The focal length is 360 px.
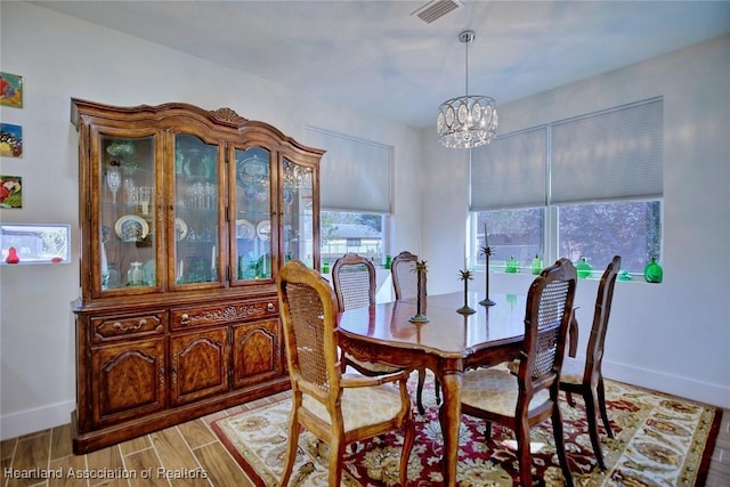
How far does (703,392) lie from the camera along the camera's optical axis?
280cm

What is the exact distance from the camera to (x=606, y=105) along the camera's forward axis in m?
3.32

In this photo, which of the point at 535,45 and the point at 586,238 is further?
the point at 586,238

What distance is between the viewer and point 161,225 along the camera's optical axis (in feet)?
8.20

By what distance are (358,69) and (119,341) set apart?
2761 millimetres

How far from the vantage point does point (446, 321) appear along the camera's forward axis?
2078 mm

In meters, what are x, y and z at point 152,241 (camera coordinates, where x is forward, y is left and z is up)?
(2.51, 1.46, 0.02)

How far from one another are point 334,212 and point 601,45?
279 cm

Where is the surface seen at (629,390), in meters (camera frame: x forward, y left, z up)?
(3.01, -2.18, -1.21)

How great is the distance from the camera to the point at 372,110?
424 centimetres

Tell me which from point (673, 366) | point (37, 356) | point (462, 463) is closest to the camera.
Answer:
point (462, 463)

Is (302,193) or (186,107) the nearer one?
(186,107)

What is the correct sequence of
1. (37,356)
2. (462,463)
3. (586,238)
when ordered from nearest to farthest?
1. (462,463)
2. (37,356)
3. (586,238)

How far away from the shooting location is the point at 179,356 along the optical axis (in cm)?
249

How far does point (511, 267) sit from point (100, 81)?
4.01 meters

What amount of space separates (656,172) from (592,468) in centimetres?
246

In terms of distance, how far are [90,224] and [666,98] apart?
4.38 metres

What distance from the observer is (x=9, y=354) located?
2.31 meters

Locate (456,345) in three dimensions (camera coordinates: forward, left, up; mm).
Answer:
(1623, -409, -452)

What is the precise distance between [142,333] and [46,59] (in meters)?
1.91

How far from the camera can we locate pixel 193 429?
2.40m

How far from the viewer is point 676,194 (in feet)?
9.71

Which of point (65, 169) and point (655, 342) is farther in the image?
point (655, 342)
